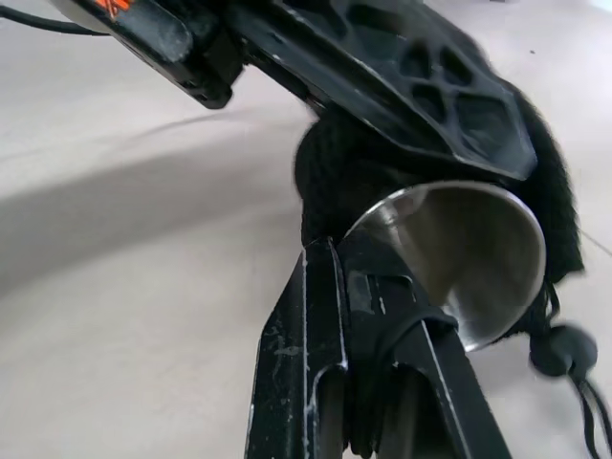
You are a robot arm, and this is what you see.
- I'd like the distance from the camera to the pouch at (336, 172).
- 8.8 cm
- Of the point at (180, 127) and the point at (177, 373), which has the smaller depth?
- The point at (177, 373)
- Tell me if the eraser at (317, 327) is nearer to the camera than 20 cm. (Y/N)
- No eraser in view, so I can't say.
